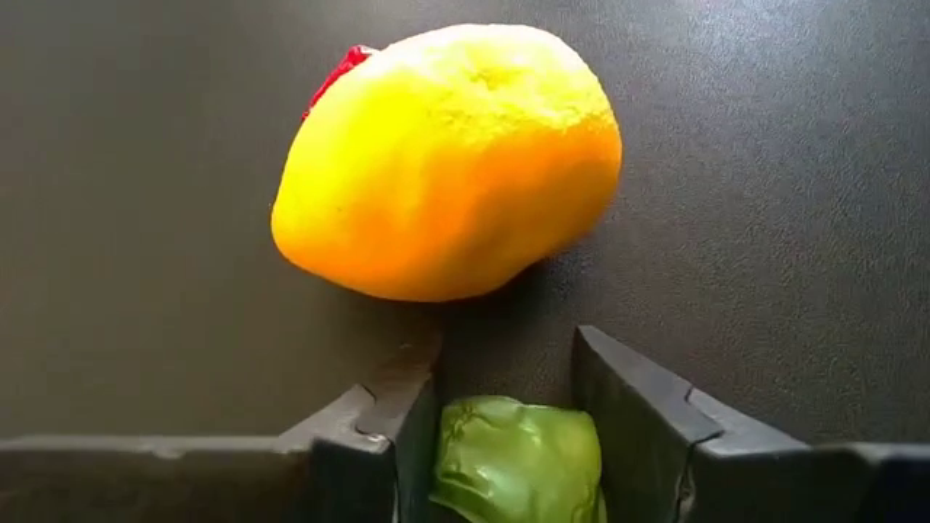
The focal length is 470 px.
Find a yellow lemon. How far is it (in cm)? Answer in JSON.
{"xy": [451, 179], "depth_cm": 8.3}
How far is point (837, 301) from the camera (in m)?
0.119
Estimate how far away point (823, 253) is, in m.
0.125
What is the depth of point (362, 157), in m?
0.085
